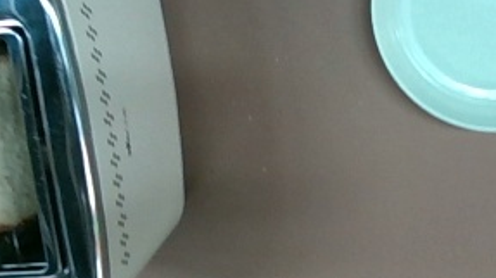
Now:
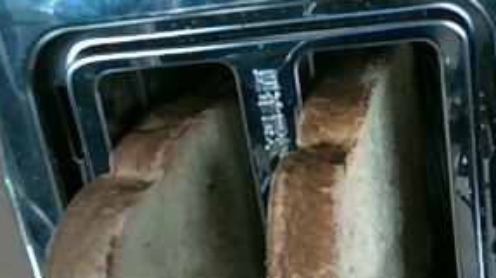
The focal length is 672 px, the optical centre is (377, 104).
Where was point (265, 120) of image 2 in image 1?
out of view
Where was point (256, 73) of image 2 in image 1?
out of view
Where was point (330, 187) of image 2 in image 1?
out of view
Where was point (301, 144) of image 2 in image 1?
out of view
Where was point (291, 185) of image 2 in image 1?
out of view
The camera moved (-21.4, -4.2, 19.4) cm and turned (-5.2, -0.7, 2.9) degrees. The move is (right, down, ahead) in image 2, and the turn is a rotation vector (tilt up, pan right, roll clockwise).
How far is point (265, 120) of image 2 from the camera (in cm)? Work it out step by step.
Match in image 1: out of view, so can't triangulate
Estimated depth: about 17.2 cm
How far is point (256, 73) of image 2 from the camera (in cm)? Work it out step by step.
Match in image 1: out of view, so can't triangulate
Estimated depth: about 16.8 cm
